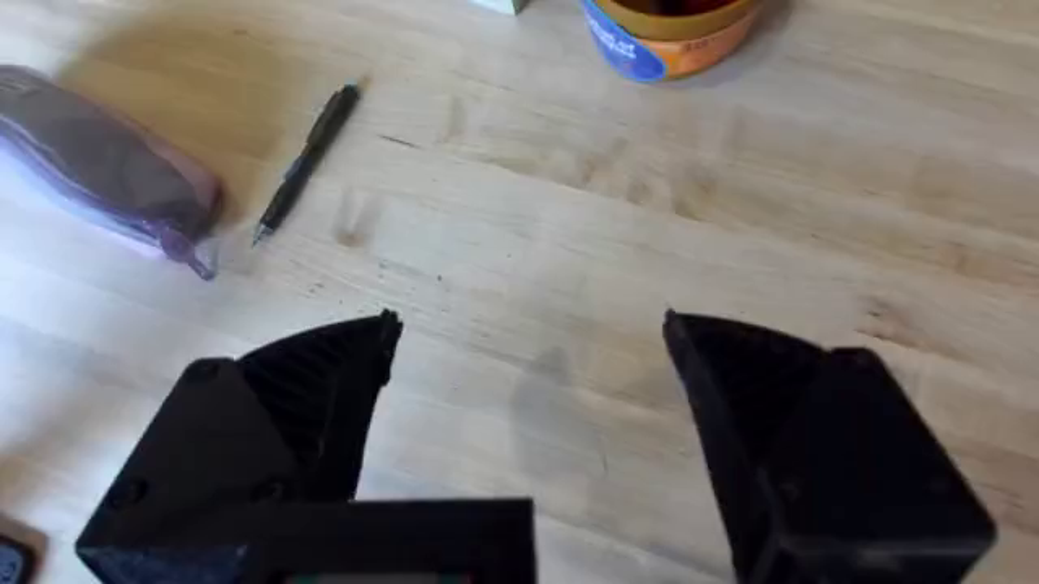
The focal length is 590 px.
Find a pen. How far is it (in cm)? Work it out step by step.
Position in the image: (306, 161)
Edge pixels: (258, 242), (354, 82)
Size in pixels = √((354 - 258)² + (242 - 82)²) = 187 px
Actual size ≈ 14.6 cm
Distance = focal length × actual size / size in pixels = 590 × 14.6 / 187 = 46.1 cm
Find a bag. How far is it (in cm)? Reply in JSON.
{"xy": [106, 163], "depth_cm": 40.2}
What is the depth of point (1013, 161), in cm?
39.9
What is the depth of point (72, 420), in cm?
46.1
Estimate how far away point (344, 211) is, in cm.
45.8
